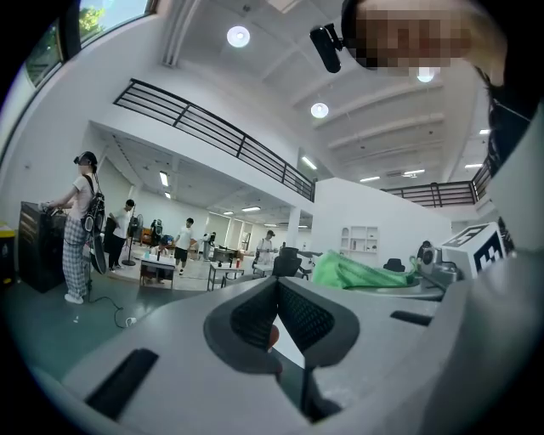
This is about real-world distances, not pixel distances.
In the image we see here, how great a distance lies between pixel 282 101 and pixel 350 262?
532.1cm

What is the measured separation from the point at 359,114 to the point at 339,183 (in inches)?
106.42

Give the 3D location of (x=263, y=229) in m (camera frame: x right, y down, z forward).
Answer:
(-0.534, 0.734, 6.646)

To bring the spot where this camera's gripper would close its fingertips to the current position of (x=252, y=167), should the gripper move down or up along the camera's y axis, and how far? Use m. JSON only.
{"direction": "up", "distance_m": 1.163}

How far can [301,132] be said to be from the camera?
4.209 meters

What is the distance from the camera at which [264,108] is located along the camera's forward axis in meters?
3.173

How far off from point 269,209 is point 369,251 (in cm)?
394.8

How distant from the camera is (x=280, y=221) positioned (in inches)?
252.25

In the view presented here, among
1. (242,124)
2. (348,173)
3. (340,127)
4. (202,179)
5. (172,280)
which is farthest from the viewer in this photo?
(348,173)

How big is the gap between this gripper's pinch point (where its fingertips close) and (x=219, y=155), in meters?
2.764

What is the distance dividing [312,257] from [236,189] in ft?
9.455

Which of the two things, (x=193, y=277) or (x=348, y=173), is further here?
(x=348, y=173)

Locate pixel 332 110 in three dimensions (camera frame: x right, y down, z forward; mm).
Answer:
(2048, -3709, 3511)

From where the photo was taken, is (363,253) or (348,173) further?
(348,173)

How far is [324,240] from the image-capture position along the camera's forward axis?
3.702 m

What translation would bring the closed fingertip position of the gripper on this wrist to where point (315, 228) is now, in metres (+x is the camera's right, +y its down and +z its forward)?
(1.355, 0.352, 3.976)

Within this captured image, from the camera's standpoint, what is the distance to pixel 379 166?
5457 mm

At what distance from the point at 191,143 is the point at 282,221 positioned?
5.138m

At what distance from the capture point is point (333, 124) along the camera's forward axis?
13.406 ft

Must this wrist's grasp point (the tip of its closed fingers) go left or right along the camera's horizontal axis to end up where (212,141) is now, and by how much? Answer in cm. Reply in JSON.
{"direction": "left", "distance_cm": 134.1}

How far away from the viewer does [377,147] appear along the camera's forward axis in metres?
4.353

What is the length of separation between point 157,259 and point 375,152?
8.120 m

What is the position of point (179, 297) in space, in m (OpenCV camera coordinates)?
(-1.495, 1.304, 1.560)

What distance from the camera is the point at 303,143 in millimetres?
4301

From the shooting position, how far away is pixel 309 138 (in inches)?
178.53

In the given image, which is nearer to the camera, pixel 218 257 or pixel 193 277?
pixel 193 277

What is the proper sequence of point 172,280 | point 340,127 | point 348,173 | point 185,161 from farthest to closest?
point 348,173 > point 340,127 > point 185,161 > point 172,280
